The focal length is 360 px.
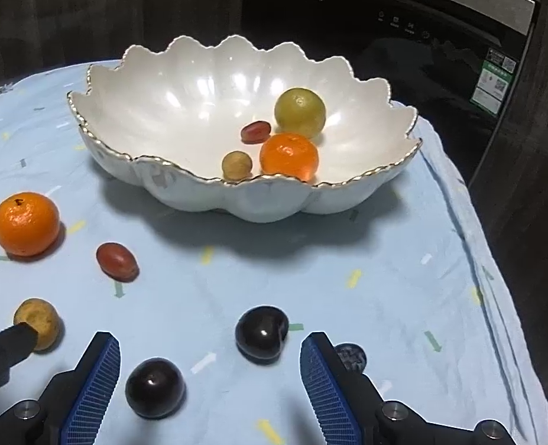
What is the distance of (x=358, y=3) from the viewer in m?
0.507

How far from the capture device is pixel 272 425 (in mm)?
152

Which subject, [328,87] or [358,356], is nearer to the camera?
[358,356]

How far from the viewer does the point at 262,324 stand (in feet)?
0.565

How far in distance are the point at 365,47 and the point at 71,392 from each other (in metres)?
0.609

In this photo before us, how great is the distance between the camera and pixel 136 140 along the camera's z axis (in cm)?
29.4

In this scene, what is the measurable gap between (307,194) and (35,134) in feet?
0.941

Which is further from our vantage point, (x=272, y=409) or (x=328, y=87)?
(x=328, y=87)

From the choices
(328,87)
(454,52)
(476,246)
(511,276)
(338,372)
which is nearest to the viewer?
(338,372)

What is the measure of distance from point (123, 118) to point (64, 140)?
6.7cm

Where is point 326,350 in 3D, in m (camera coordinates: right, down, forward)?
(0.017, 0.038, 0.104)

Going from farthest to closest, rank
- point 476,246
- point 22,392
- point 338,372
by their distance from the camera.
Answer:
point 476,246
point 22,392
point 338,372

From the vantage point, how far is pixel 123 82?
308 millimetres

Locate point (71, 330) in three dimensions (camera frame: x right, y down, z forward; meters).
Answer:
(-0.108, 0.059, 0.167)

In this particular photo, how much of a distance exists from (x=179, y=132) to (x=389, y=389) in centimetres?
27.5

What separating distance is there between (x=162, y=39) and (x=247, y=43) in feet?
1.377

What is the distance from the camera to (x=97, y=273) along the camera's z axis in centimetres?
20.0

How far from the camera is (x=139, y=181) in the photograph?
0.723 feet

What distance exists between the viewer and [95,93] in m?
0.268

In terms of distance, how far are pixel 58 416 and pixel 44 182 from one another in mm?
246

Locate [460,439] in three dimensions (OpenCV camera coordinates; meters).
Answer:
(0.049, 0.051, 0.070)

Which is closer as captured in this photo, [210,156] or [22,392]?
[22,392]

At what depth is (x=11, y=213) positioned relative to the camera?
0.597ft
